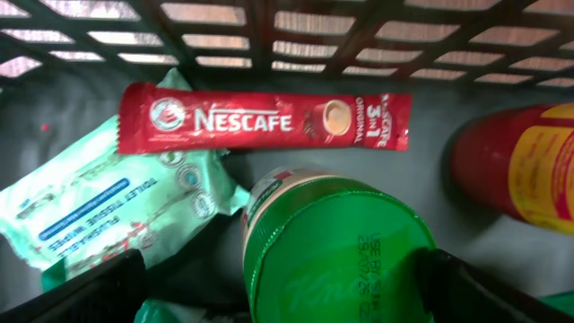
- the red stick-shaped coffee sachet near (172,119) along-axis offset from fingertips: 6 centimetres
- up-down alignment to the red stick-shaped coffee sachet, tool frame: up by 3 centimetres
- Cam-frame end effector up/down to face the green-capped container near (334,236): up
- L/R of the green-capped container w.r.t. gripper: right
